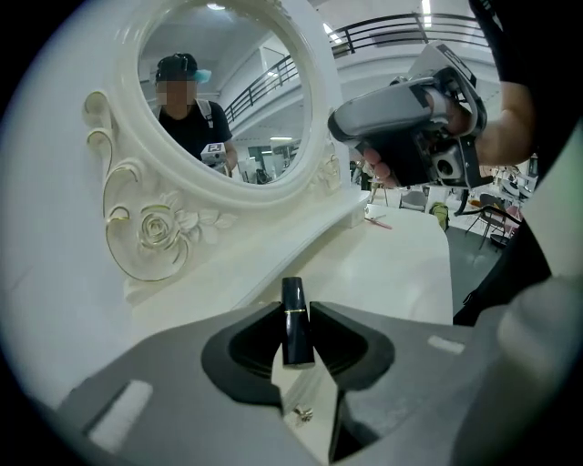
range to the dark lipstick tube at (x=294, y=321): 0.098 metres.
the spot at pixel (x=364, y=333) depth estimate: 0.056 metres.
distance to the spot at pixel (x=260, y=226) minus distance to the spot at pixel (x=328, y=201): -0.144 metres.
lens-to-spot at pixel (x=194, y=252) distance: 0.203 metres.
